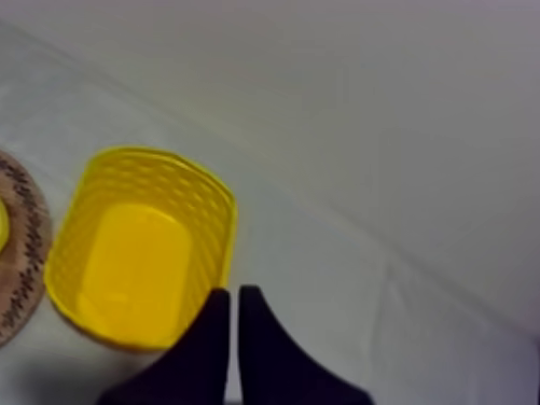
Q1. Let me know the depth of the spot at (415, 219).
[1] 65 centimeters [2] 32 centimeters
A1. 1

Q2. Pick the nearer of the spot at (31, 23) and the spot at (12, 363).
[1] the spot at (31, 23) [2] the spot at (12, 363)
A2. 2

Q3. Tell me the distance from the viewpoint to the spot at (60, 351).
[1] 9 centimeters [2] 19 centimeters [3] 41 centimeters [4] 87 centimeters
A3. 3

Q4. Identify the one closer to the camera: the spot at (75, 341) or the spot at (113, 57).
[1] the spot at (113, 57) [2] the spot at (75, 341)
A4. 2

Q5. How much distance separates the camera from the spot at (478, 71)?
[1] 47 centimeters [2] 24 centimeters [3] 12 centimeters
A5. 1

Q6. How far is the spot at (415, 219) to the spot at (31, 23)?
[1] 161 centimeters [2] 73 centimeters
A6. 2

